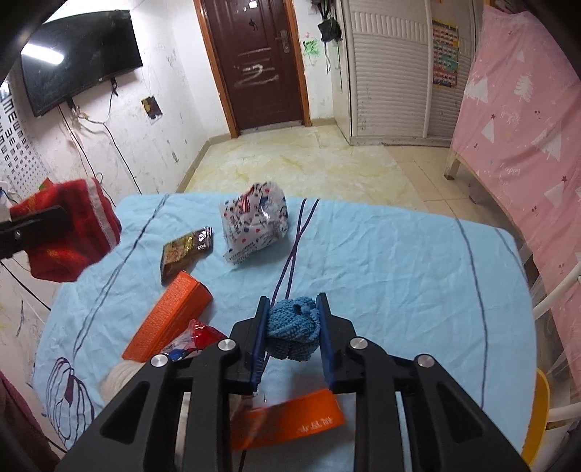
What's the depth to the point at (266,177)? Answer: 162.6 cm
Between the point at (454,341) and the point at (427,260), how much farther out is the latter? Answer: 4.5 cm
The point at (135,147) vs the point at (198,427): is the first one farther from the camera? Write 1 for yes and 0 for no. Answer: 1
